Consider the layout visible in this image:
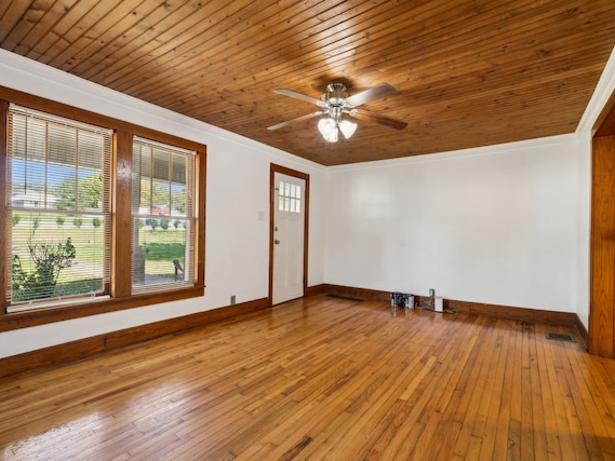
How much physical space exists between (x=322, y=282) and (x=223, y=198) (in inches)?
119

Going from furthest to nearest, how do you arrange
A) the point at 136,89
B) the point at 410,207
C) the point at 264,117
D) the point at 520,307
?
the point at 410,207
the point at 520,307
the point at 264,117
the point at 136,89

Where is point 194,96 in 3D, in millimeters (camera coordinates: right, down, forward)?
(-1198, -1417, 3413)

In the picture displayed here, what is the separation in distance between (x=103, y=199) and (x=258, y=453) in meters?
2.90

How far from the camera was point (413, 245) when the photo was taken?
5627 mm

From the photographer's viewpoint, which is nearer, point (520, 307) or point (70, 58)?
point (70, 58)

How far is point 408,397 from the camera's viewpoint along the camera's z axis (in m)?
2.46

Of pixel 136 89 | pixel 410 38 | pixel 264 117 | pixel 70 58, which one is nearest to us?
pixel 410 38

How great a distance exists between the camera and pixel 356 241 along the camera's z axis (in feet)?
20.8

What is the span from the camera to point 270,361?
3132 millimetres

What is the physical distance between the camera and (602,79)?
273 cm

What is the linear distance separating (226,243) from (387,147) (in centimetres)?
290

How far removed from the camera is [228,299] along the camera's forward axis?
4.65m

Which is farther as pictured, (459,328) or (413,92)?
(459,328)

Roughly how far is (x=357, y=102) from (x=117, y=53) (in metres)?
1.98

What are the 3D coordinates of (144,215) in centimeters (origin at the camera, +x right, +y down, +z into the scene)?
(-186, -17, 370)

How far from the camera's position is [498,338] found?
3.83m

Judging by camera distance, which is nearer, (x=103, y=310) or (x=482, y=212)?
(x=103, y=310)

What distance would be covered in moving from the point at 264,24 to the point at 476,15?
4.49ft

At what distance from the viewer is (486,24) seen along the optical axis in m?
2.08

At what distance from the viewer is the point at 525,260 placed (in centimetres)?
463

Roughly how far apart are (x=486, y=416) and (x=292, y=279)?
403cm

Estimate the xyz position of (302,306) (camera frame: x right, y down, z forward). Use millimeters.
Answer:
(-89, 1287, 5449)
